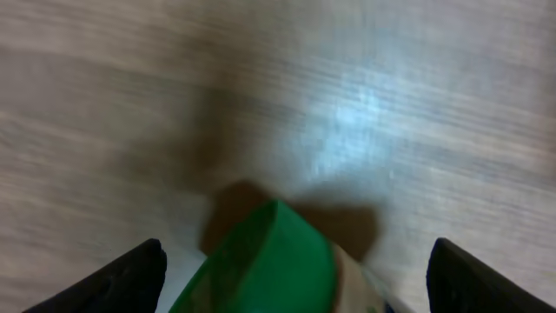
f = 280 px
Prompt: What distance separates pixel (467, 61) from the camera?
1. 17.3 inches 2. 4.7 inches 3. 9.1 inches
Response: 2

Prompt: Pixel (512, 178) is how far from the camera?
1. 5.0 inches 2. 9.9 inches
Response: 1

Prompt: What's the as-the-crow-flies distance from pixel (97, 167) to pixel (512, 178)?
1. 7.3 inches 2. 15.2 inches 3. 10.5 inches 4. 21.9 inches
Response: 1

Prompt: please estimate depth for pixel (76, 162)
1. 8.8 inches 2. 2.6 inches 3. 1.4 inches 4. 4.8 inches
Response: 4

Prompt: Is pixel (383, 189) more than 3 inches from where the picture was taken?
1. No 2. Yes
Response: 2

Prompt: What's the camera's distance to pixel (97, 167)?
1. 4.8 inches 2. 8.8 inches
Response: 1

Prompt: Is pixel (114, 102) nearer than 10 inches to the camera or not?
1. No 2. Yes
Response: 2

